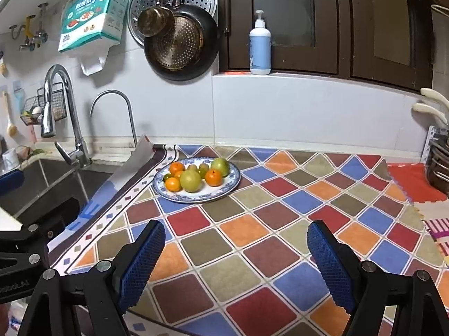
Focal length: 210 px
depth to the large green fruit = 465 mm
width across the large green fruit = 50 mm
